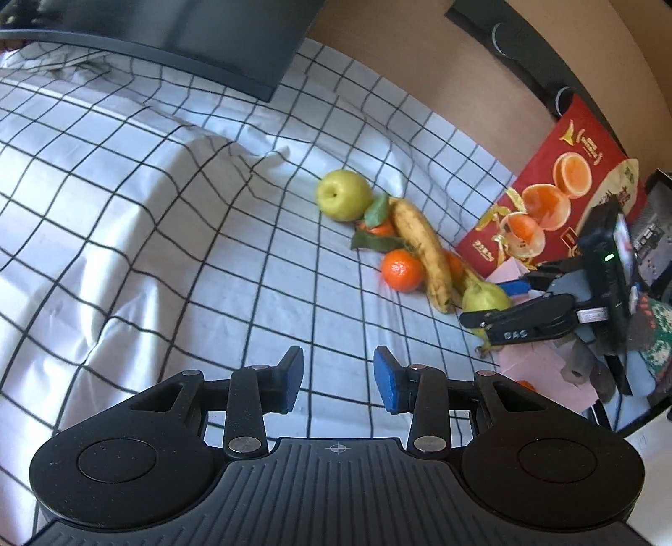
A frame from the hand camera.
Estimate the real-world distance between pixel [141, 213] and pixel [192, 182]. 6.8 cm
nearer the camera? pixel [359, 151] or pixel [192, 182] pixel [192, 182]
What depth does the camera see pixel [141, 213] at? 18.3 cm
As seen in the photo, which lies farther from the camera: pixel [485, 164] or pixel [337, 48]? pixel [485, 164]
